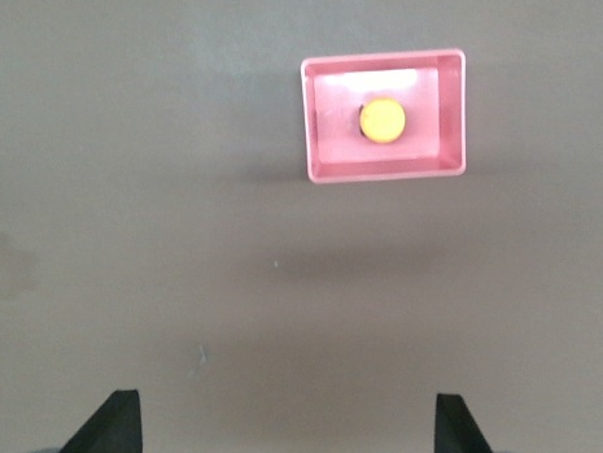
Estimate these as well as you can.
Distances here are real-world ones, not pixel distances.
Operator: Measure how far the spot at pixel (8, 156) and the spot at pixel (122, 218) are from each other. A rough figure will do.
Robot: 134 mm
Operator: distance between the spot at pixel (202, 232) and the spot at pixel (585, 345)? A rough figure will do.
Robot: 454 mm
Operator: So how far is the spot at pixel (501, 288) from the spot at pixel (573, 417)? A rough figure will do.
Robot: 190 mm
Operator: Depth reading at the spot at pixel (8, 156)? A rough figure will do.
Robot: 543 mm
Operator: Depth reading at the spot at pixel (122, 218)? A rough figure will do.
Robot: 553 mm
